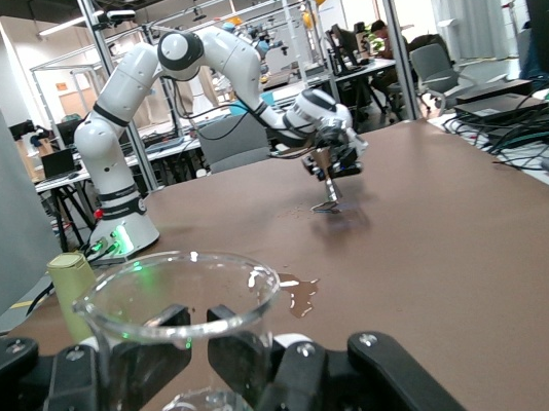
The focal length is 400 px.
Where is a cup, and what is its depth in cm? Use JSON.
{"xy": [176, 319], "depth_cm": 13.8}
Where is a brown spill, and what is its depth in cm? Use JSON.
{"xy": [301, 291], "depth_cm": 71.8}
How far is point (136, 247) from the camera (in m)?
1.118
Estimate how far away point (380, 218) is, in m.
0.891
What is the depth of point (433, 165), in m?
1.083
